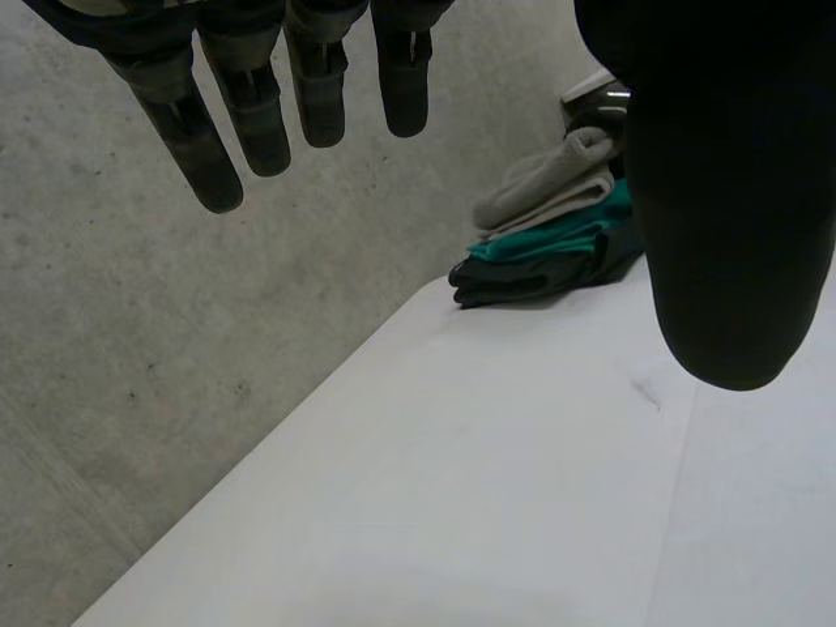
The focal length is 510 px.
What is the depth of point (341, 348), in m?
0.831
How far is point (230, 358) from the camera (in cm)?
68.9
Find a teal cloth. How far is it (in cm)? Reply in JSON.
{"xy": [570, 234], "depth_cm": 61.8}
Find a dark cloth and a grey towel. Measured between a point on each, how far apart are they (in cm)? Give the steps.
Dark cloth: pixel (483, 284), depth ≈ 68.9 cm
Grey towel: pixel (538, 179), depth ≈ 60.9 cm
Difference in the image plane ≈ 13.1 cm
Depth difference = 68.9 - 60.9 = 8.0 cm
Distance = √(difference in the image plane² + depth difference²) = √(13.1² + 8.0²) = 15.3 cm
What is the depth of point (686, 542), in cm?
26.6
